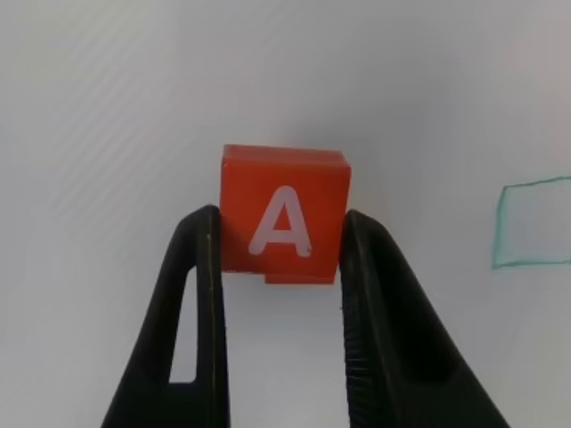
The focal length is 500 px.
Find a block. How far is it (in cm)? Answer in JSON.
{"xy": [283, 183], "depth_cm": 11.4}
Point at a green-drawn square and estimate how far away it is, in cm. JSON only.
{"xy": [567, 260], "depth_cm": 22.5}
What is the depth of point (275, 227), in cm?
11.8
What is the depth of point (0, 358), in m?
0.24
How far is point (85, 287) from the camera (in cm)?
22.9
